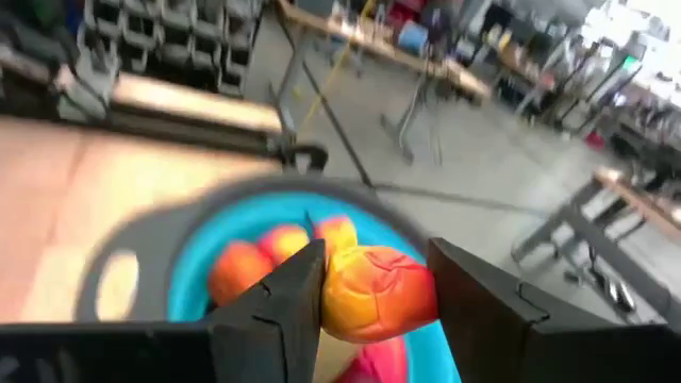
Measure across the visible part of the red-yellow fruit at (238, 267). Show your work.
Actual size ≈ 3.3 cm
Opposite edges: (210, 291), (259, 250)
Size in pixels = sqrt((259 - 210)^2 + (291 - 250)^2) = 64 px
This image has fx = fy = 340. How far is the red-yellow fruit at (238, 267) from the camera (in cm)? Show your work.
Distance = focal length * actual size / size in pixels = 340 * 3.3 / 64 = 17.5 cm
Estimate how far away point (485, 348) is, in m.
0.07
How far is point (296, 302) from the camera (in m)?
0.07
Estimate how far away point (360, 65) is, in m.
4.46
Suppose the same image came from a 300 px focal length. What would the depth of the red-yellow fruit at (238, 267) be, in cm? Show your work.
Distance = focal length * actual size / size in pixels = 300 * 3.3 / 64 = 15.5 cm
